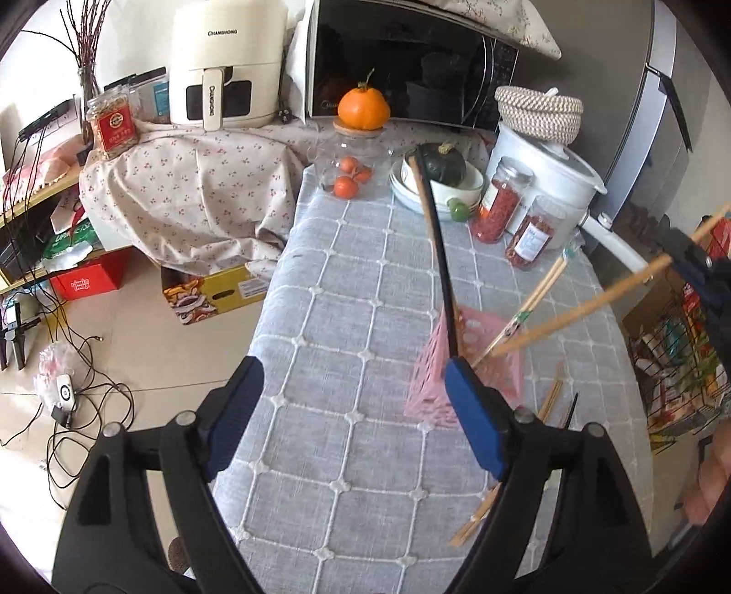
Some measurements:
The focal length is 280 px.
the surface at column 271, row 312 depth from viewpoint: 318 millimetres
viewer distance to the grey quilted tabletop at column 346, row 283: 349 millimetres
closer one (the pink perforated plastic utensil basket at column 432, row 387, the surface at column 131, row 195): the pink perforated plastic utensil basket at column 432, row 387
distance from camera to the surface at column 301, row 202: 482 millimetres
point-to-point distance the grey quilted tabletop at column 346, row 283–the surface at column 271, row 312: 99 millimetres
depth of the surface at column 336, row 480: 203 millimetres
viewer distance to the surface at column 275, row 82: 432 millimetres
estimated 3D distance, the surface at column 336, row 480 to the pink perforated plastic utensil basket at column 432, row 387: 122 millimetres
